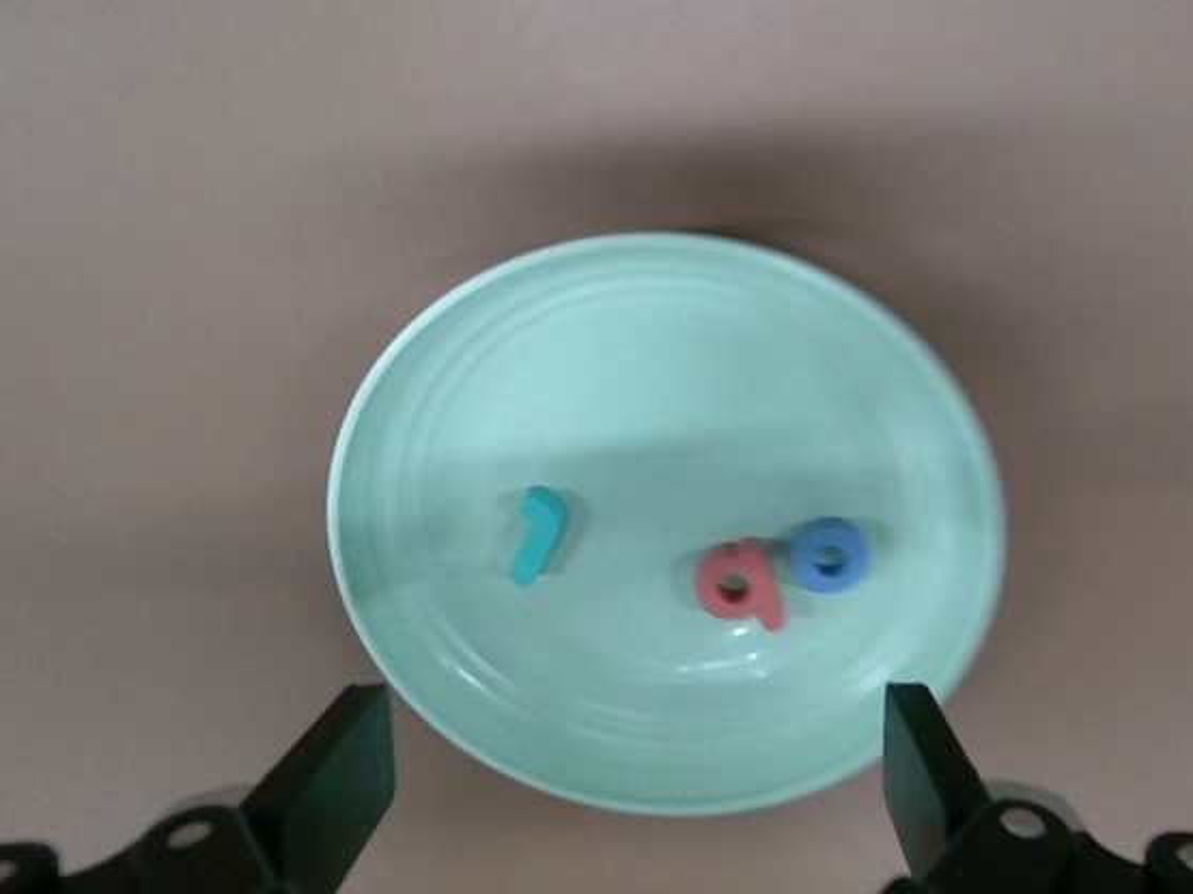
Input: Could you tell me whether the green plate would fit into a gap 12 cm wide? Write 1 for yes and 0 for no.
Output: 0
Input: If I'm looking through this camera, how far away is the green plate (centimetres)? A rough figure will do.
Output: ~25 cm
